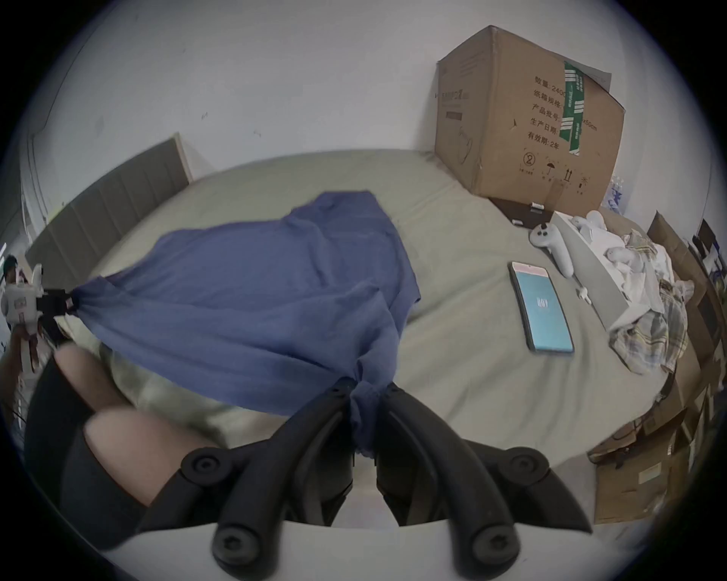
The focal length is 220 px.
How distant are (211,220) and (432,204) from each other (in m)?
0.55

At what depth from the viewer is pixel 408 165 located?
2.236 feet

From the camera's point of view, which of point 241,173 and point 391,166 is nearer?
point 391,166

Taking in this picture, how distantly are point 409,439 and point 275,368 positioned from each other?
167 mm

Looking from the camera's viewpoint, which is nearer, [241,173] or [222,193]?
[222,193]

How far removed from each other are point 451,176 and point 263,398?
755 millimetres

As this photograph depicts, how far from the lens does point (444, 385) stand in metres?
0.18

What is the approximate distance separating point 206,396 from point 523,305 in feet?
1.31

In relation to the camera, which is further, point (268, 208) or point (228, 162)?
point (228, 162)

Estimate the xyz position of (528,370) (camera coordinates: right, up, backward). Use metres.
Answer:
(0.182, -0.088, -0.181)

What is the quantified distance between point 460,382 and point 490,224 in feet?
1.16

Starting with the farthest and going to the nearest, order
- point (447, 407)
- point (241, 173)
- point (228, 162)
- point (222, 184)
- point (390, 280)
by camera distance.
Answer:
point (228, 162)
point (241, 173)
point (222, 184)
point (390, 280)
point (447, 407)

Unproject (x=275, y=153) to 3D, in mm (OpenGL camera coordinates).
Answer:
(-484, 754, -963)

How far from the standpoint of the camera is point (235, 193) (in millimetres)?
578

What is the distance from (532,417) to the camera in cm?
14.6

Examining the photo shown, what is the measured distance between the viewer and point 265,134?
34.52 inches

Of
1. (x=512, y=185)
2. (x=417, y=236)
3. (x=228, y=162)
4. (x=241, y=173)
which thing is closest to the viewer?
(x=417, y=236)

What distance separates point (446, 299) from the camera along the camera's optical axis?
0.25m

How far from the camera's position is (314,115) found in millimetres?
818

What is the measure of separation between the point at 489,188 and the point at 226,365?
0.68 meters

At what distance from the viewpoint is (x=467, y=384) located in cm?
18.0

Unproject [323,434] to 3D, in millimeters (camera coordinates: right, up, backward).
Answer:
(-14, -51, -65)

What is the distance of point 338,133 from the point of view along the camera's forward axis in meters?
0.89
